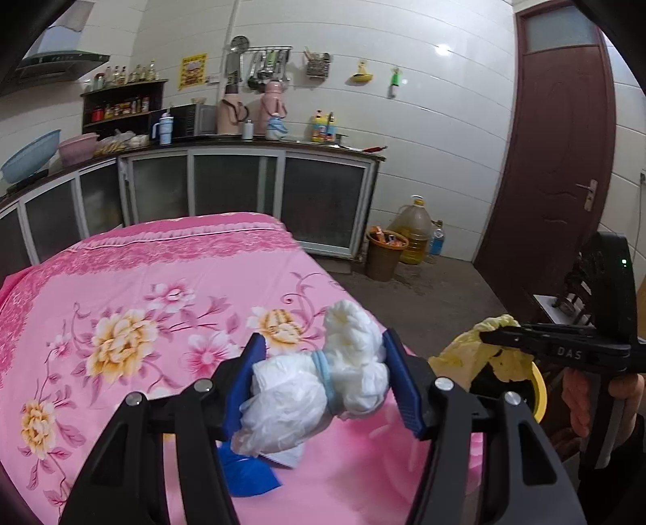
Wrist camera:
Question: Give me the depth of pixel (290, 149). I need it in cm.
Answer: It's 118.6 cm away.

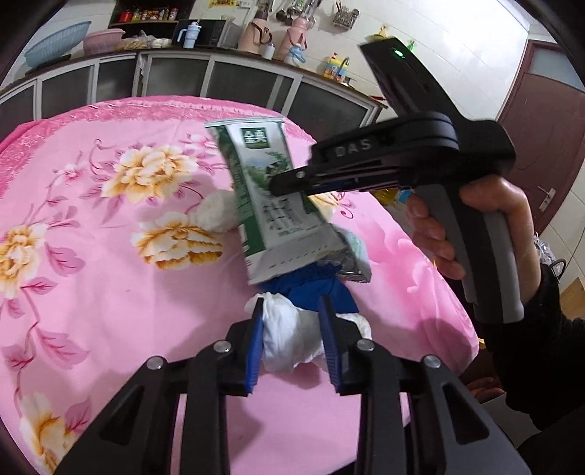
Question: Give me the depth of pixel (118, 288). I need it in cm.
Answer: It's 13.2 cm away.

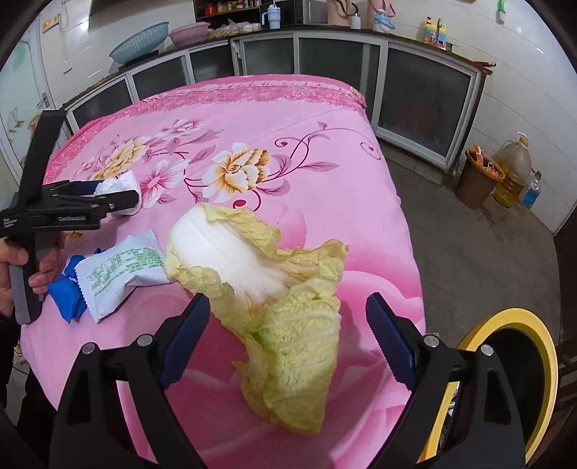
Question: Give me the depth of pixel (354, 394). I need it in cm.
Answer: It's 9.8 cm away.

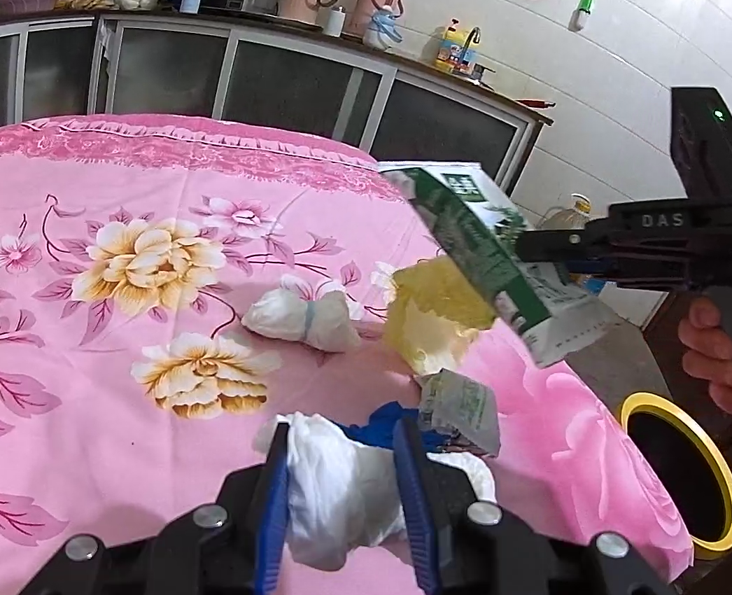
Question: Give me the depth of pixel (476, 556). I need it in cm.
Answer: It's 6.7 cm away.

